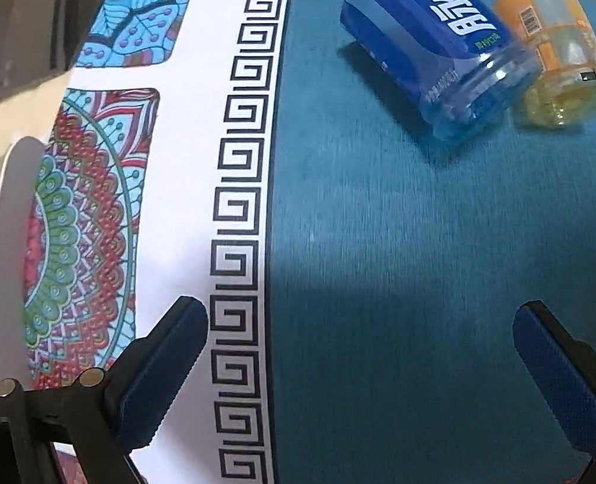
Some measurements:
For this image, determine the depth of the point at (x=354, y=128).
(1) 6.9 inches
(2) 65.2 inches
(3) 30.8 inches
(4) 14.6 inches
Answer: (1) 6.9 inches
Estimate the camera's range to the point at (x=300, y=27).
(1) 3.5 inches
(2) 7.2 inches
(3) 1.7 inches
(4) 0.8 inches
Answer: (2) 7.2 inches
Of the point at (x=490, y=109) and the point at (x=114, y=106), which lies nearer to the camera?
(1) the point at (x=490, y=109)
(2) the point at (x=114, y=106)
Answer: (1) the point at (x=490, y=109)
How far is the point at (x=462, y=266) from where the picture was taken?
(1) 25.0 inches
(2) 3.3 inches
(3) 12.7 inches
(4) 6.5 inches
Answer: (4) 6.5 inches
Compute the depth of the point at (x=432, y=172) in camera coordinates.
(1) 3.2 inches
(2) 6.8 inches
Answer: (2) 6.8 inches
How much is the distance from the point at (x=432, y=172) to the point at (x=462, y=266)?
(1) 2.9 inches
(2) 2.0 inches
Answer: (2) 2.0 inches
